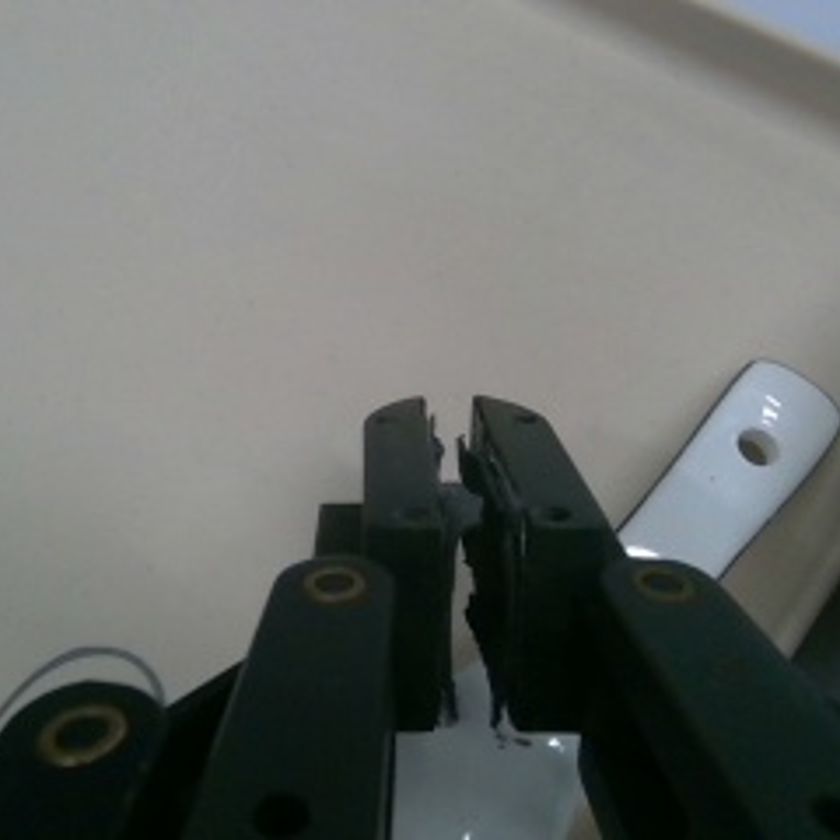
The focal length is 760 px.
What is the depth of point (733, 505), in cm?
11.2
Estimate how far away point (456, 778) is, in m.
0.088
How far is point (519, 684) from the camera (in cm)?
7.5
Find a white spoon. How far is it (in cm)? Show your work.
Pixel: (736, 460)
Edges: (690, 443), (776, 509)
Size in pixels = √((776 − 690)² + (509 − 443)²) = 108 px
Actual size ≈ 1.5 cm
Distance from the camera = focal length × actual size ÷ size in pixels = 760 × 1.5 ÷ 108 = 10.6 cm
